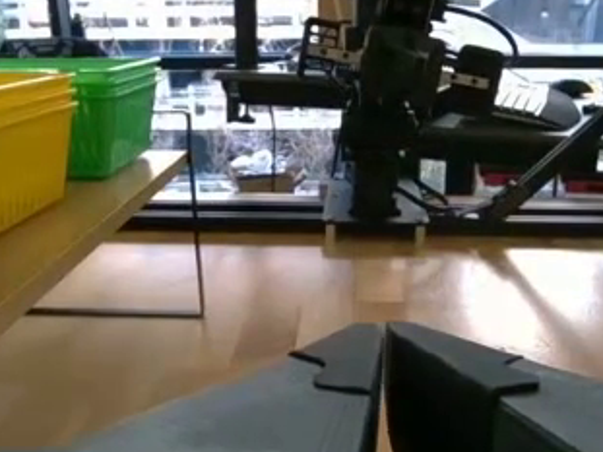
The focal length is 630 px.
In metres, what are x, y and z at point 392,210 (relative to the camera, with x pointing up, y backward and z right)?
(0.018, -0.746, 0.109)

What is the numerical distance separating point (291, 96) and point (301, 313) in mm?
693

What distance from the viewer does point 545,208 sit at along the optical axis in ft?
2.54

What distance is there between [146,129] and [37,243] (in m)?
0.19

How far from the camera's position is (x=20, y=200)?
0.33 meters

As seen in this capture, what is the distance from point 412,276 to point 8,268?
43.3cm

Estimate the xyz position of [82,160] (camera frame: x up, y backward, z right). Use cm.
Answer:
(4.3, -42.0, -14.4)

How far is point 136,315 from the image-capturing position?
546 mm

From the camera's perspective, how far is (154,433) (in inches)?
2.23

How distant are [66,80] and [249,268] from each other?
334 mm

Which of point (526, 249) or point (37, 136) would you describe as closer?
point (37, 136)

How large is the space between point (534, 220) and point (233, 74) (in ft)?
2.16

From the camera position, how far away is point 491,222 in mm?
749

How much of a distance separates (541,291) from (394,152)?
9.45 inches

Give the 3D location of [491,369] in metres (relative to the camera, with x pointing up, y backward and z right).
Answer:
(-0.018, -0.076, 0.024)

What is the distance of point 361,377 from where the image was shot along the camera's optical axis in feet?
0.25

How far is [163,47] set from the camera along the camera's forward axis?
2.94 m

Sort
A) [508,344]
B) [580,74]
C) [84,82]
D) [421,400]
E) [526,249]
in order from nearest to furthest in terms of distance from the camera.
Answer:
[421,400]
[84,82]
[508,344]
[526,249]
[580,74]

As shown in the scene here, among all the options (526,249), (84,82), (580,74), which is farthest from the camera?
(580,74)

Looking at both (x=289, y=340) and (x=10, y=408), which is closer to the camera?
(x=10, y=408)

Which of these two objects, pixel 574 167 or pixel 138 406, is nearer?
pixel 138 406

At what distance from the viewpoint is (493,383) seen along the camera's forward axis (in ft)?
0.23

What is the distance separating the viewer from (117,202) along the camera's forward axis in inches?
15.17
